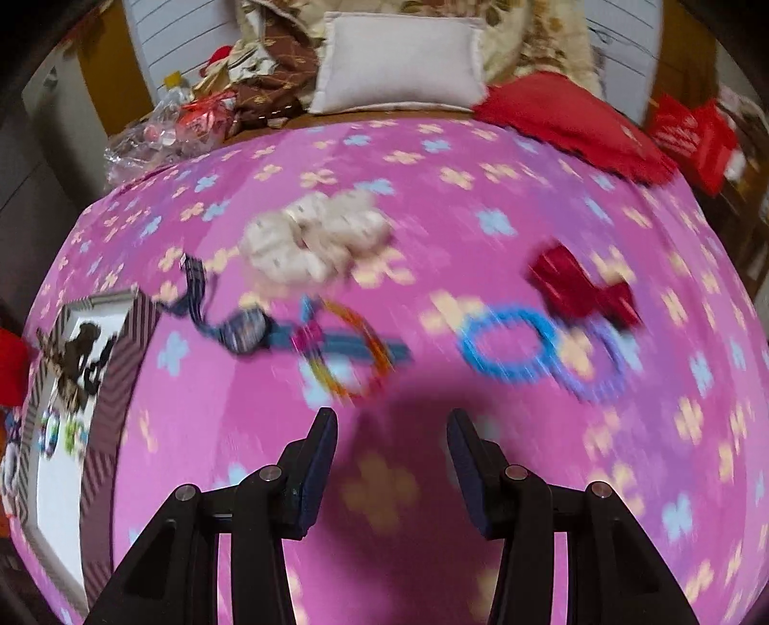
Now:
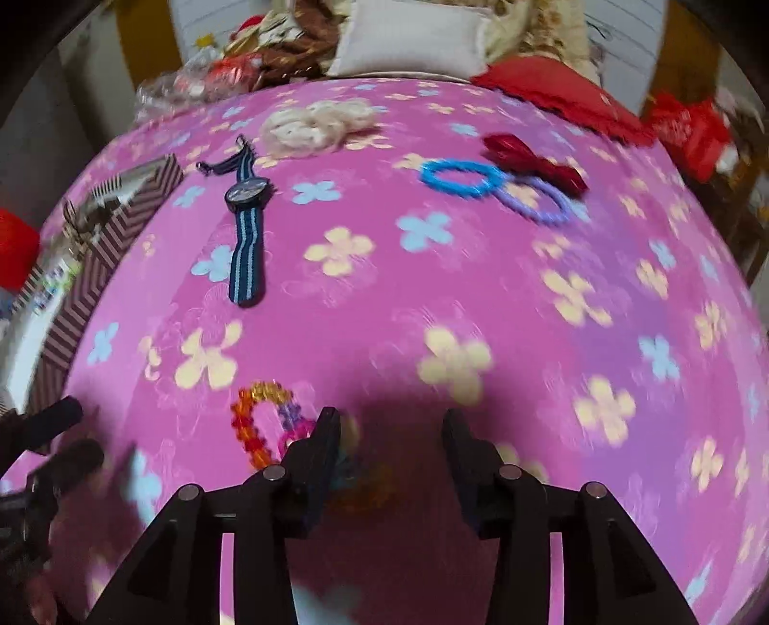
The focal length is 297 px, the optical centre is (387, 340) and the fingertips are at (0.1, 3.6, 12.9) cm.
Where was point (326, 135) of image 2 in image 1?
[326, 268]
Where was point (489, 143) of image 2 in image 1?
[536, 271]
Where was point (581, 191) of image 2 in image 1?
[633, 323]
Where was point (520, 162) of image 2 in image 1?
[573, 300]
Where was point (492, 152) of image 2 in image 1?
[540, 281]
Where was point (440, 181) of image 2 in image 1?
[484, 357]
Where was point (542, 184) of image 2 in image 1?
[594, 325]
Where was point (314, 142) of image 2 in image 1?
[312, 278]
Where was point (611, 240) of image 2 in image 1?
[657, 386]
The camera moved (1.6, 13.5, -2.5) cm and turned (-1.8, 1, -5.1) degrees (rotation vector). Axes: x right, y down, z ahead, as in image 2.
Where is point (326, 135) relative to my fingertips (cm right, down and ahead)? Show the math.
Same point in image 1: (326, 268)
Lens distortion: too large to triangulate
Depth by eye: about 23.3 cm
Right of the camera: about -5.9 cm
Down from the camera: about -20.0 cm
From the fingertips = (right, down, depth) - fingertips = (-5.9, -20.0, 23.3) - (0.1, 3.6, 12.9) = (-6.0, -23.6, 10.4) cm
Would the fingertips close on that exact spot? no
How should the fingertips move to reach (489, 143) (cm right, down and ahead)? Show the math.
Same point in image 1: (536, 271)
Lens distortion: too large to triangulate
Depth by eye: about 22.0 cm
Right of the camera: about 9.5 cm
Down from the camera: about -18.4 cm
From the fingertips = (right, down, depth) - fingertips = (9.5, -18.4, 22.0) - (0.1, 3.6, 12.9) = (9.4, -22.0, 9.1) cm
Would the fingertips close on that exact spot? no
